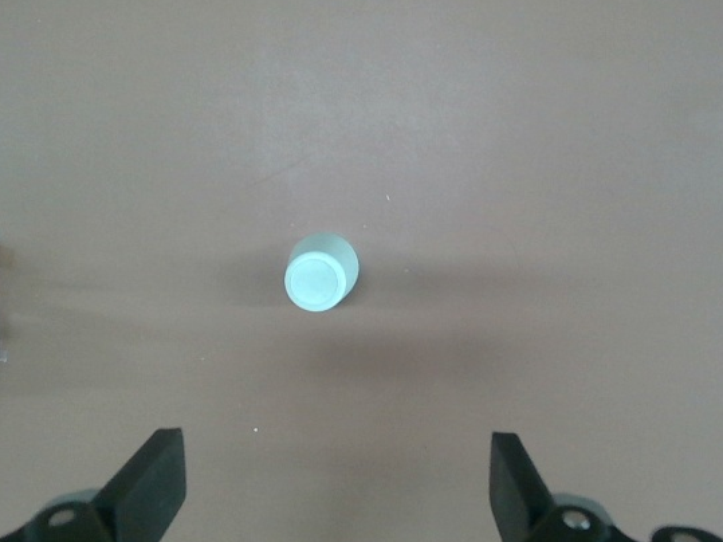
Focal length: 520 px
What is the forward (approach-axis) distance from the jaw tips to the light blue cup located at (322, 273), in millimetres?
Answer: Roughly 313 millimetres ahead of the tips.
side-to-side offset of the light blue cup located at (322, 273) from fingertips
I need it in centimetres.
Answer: Close to 3.6 centimetres left.
